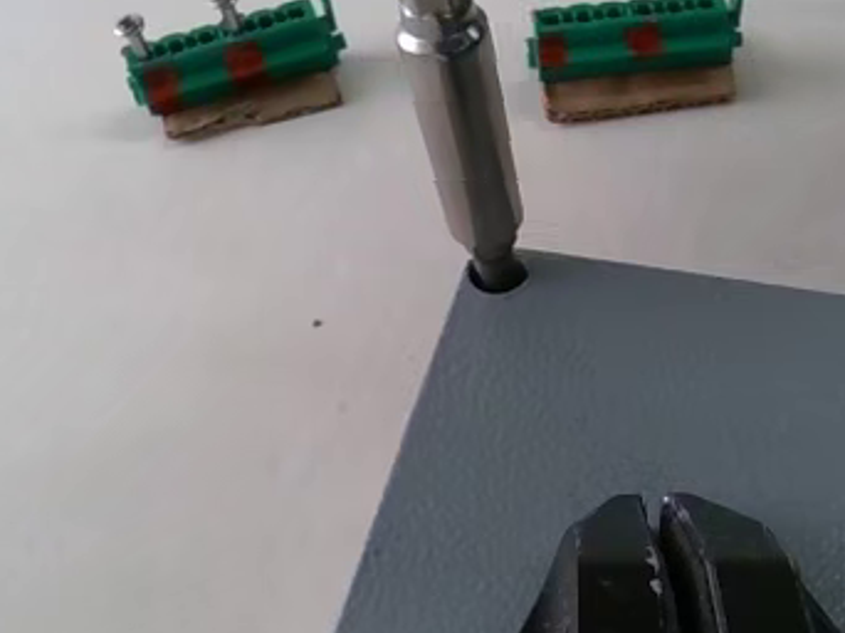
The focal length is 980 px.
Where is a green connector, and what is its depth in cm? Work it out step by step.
Pixel: (638, 35)
Edges: (530, 52), (740, 20)
Size in pixels = sqrt((740 - 530)**2 + (52 - 20)**2) = 212 px
Actual size ~ 4.9 cm
Depth = focal length * actual size / size in pixels = 980 * 4.9 / 212 = 22.7 cm
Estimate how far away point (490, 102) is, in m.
0.107
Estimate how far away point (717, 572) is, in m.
0.085
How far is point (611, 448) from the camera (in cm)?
11.2
